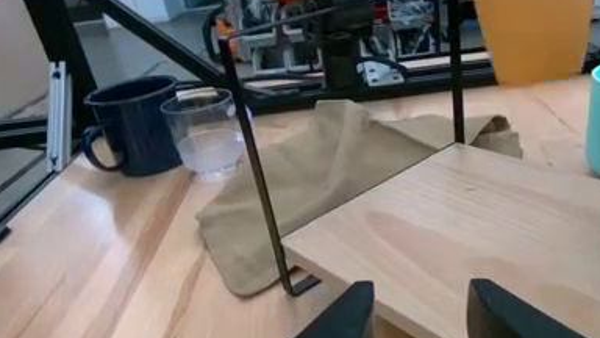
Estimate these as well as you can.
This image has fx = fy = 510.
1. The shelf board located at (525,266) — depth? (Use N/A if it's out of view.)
276 mm.
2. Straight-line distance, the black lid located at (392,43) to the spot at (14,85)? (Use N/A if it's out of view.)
N/A
